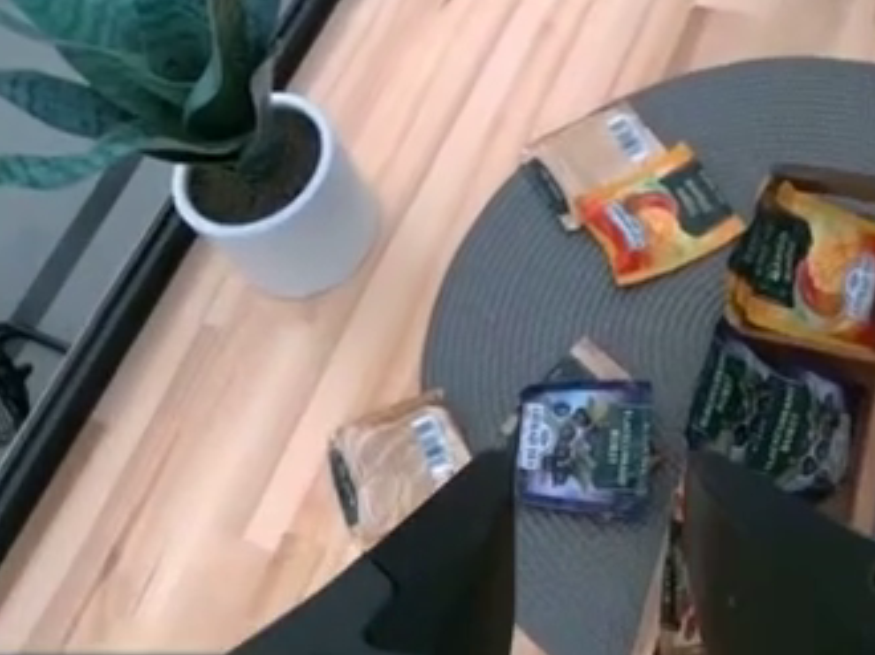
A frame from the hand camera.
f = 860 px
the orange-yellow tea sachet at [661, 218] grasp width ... 7.2 cm
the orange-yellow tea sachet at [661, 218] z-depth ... 47.1 cm
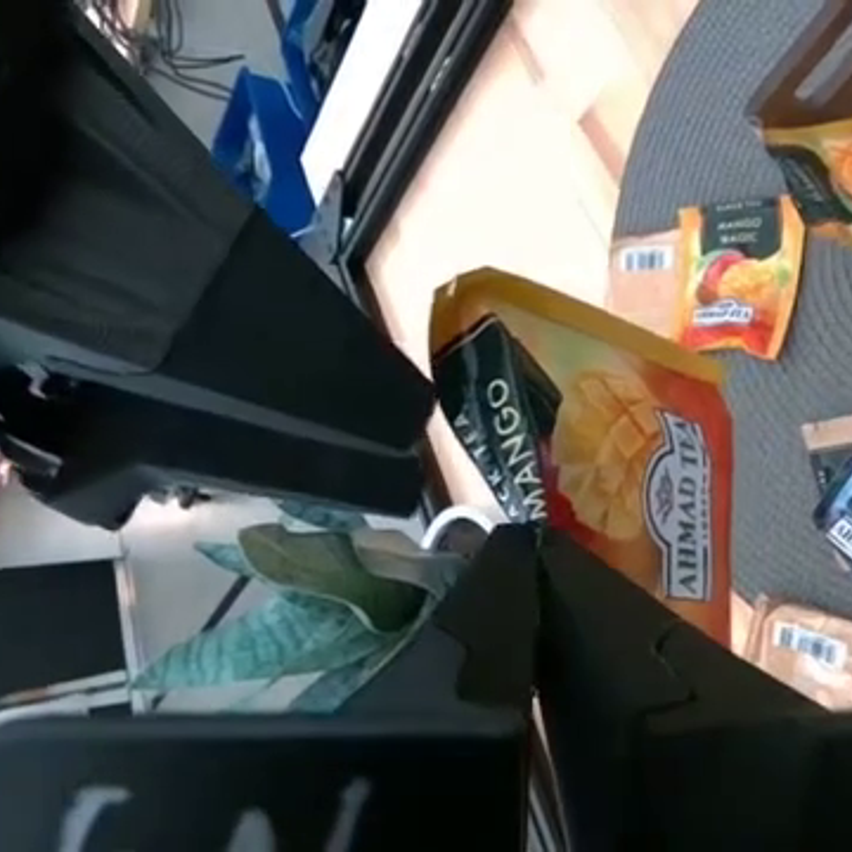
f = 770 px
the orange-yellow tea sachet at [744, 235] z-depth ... 36.7 cm
